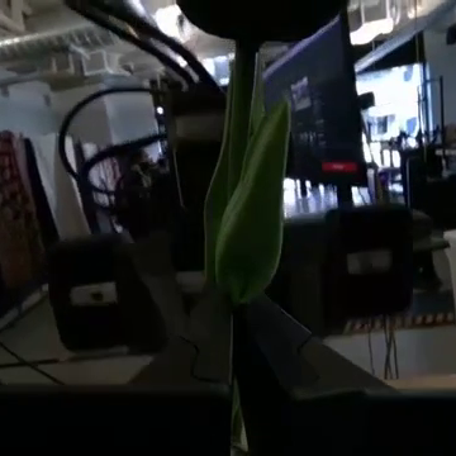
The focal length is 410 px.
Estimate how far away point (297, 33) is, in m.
0.088
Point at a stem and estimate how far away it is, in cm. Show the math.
Pixel: (242, 77)
Edge pixels: (229, 189), (247, 43)
Size in pixels = √((247 − 229)² + (189 − 43)²) = 147 px
True size ≈ 3.3 cm
Distance from the camera = focal length × true size ÷ size in pixels = 410 × 3.3 ÷ 147 = 9.2 cm
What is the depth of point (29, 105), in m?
4.940
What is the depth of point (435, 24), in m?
4.528
